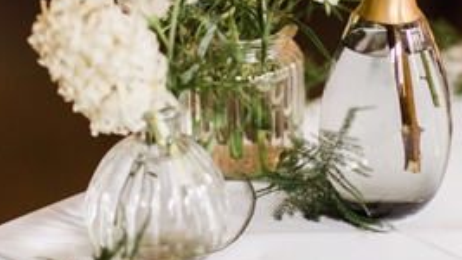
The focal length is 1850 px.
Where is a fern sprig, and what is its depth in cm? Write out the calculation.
Position in the image: (320, 181)
Endpoints: (279, 160), (386, 226)
Size in pixels = √((386 − 279)² + (226 − 160)²) = 126 px
Physical size ≈ 6.8 cm
Depth = focal length × physical size / size in pixels = 1850 × 6.8 / 126 = 99.8 cm
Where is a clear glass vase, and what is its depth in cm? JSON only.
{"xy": [391, 97], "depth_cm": 96.9}
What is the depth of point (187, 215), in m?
0.929
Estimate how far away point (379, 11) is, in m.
0.963
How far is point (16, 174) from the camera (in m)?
1.466
